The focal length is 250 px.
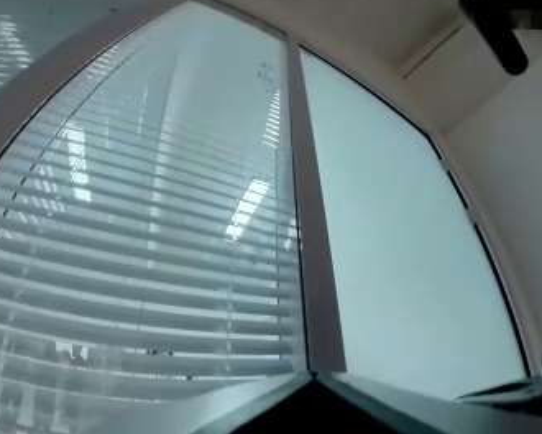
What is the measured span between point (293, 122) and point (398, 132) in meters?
0.646

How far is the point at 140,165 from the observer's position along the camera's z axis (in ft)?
0.979

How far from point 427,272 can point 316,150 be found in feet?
1.227

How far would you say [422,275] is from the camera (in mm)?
467

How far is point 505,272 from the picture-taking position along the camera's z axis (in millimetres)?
701

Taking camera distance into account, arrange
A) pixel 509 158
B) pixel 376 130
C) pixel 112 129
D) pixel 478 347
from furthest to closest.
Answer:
pixel 509 158, pixel 376 130, pixel 478 347, pixel 112 129

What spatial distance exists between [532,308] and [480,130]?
1072 mm

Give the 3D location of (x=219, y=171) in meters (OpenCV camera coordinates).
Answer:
(-0.072, -0.062, 0.347)

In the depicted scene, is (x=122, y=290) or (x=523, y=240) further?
(x=523, y=240)

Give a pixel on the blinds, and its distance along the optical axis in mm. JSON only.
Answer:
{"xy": [120, 260], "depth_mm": 229}

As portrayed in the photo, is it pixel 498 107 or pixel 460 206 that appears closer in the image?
pixel 460 206

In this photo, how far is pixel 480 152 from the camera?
3.724ft

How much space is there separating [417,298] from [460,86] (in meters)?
1.994

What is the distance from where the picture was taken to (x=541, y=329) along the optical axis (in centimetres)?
60.1

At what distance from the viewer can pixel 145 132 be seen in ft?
1.077

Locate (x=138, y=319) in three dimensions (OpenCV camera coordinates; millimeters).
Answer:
(-123, 89, 207)

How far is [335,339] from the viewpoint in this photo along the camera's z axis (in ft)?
0.872

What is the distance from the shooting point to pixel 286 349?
0.800 feet
